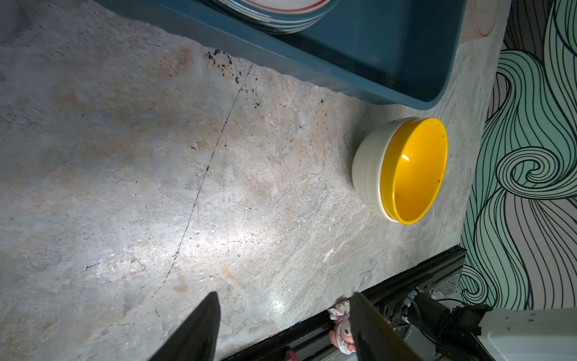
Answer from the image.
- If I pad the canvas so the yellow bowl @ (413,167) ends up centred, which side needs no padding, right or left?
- left
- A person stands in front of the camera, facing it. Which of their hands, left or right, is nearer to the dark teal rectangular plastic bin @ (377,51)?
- left
